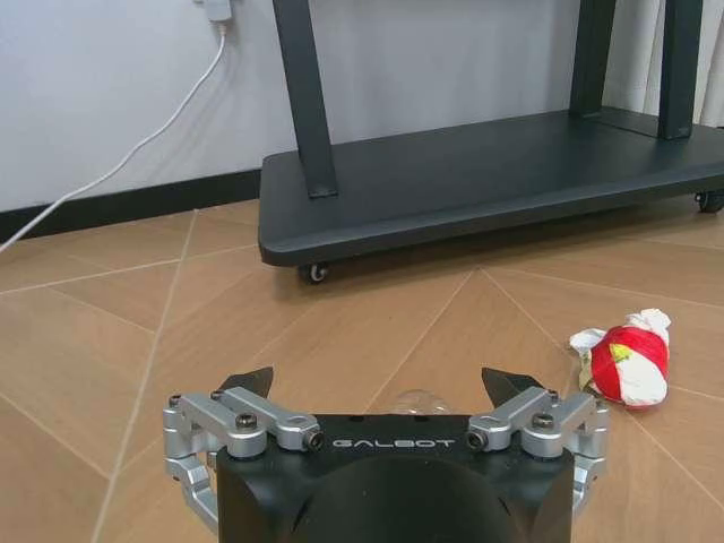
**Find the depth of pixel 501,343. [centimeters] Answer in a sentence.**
I'd say 41.9 cm.

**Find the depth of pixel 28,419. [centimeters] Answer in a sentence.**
I'd say 40.3 cm.

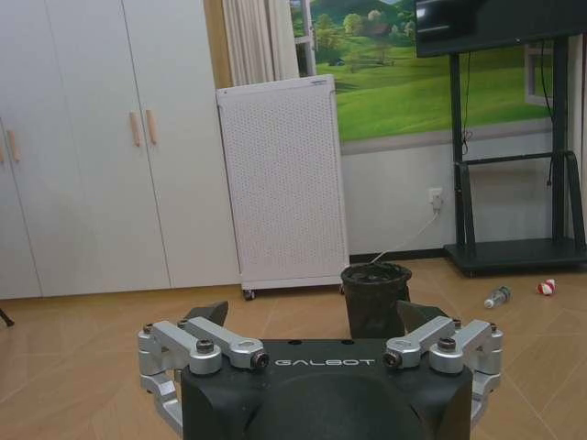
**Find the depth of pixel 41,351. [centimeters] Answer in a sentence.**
I'd say 147.2 cm.

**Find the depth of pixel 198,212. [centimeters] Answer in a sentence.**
I'd say 182.6 cm.

